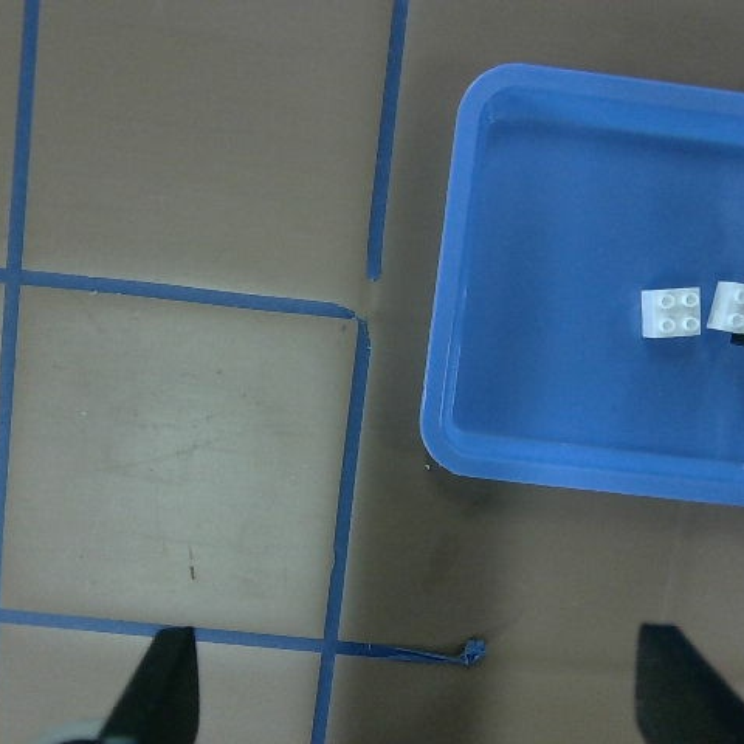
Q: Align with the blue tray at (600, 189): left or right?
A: right
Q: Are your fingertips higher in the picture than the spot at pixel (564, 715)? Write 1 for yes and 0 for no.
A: 1
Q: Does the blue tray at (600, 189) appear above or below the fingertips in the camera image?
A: above
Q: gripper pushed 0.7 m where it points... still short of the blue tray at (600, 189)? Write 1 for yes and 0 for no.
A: 0
